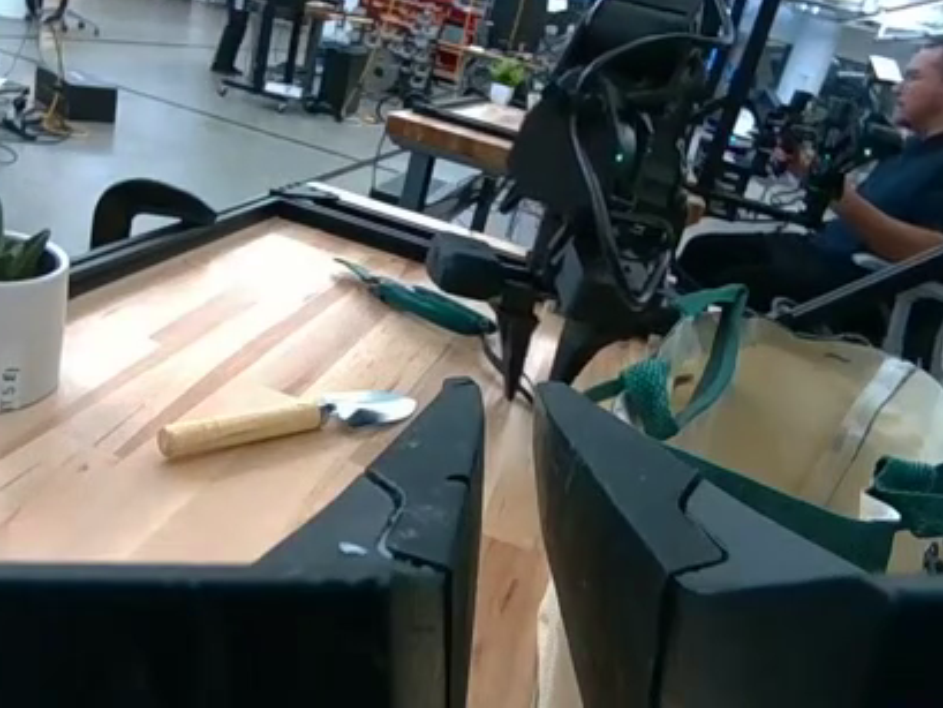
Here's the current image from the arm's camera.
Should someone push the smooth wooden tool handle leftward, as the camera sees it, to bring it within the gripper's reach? no
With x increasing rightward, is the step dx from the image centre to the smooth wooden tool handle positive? no
